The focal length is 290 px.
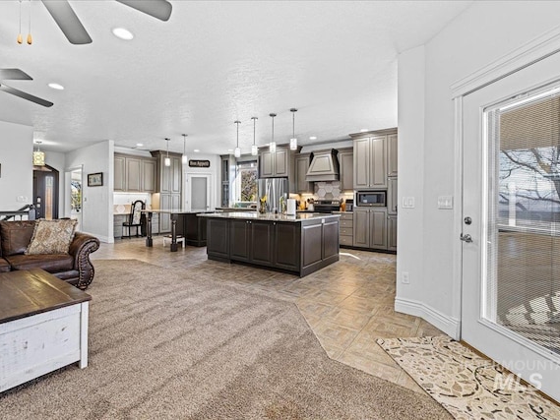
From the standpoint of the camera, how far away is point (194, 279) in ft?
13.0

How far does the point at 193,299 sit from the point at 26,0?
9.66 ft

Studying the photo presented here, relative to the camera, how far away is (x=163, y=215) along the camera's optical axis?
8.87 meters

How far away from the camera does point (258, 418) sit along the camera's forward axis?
146cm

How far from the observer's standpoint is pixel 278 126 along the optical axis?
6.01 metres

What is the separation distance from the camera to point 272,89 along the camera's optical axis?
3.97 metres

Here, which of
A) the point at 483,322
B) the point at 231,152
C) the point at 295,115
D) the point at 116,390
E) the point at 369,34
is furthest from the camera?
the point at 231,152

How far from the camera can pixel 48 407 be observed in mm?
1478

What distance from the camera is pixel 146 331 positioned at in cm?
235

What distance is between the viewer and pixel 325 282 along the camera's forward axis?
13.1 feet

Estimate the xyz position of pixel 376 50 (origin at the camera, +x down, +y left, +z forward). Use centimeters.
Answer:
(-162, -97, 298)

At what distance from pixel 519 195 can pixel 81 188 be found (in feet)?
32.1

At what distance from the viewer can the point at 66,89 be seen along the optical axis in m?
3.84

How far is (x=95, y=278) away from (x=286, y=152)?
536 cm

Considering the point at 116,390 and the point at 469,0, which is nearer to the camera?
the point at 116,390

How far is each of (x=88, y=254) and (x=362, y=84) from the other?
411cm

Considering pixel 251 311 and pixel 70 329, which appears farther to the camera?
pixel 251 311

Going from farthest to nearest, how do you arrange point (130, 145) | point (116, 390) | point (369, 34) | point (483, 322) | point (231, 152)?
point (231, 152) > point (130, 145) > point (369, 34) > point (483, 322) > point (116, 390)

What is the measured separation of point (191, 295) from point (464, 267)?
2.70m

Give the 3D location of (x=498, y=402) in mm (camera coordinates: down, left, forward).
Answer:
(1066, -1203, 1660)

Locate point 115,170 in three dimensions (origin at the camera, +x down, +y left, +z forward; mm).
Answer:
(-1092, 4568, 7813)

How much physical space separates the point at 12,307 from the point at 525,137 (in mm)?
3376

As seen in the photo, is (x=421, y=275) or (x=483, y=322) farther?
(x=421, y=275)
